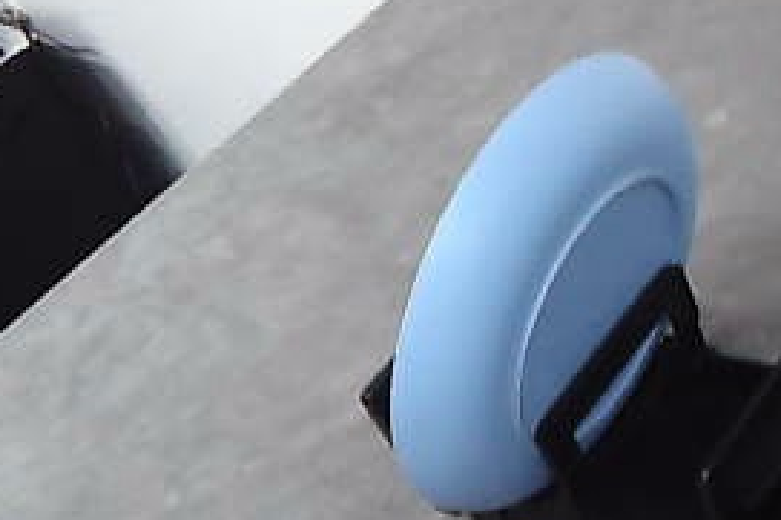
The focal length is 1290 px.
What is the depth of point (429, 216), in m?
0.82
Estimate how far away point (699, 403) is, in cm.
58.4
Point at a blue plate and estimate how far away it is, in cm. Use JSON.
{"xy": [572, 208], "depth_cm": 47.1}
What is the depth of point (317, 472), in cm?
68.2
